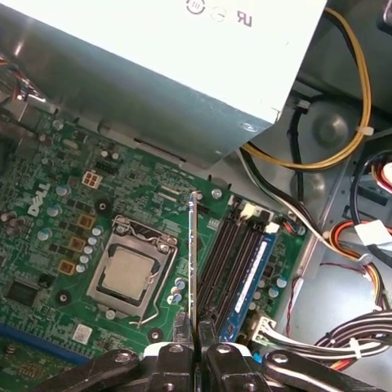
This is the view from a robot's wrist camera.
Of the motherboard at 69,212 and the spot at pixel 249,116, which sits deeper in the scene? motherboard at 69,212
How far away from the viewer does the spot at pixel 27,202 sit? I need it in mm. 237
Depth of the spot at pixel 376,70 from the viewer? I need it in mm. 220
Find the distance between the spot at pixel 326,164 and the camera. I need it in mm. 216
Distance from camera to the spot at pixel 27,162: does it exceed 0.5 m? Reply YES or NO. NO
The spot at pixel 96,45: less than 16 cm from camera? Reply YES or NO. YES
